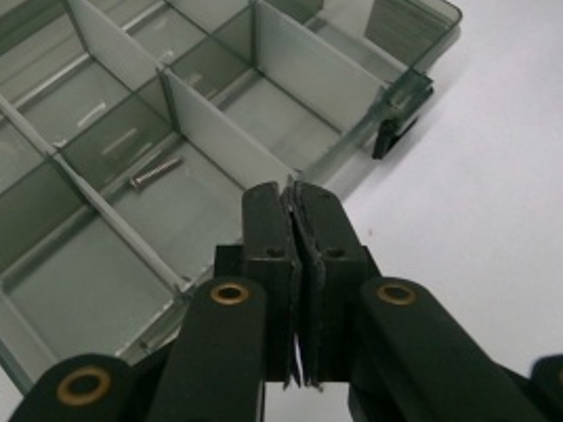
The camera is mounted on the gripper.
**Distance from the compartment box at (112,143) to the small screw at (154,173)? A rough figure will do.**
1 inch

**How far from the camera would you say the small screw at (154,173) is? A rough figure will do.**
7 inches

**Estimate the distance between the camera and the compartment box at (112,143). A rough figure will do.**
6 inches

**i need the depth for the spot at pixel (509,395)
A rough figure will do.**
2 inches

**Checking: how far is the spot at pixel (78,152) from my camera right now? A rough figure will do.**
6 inches

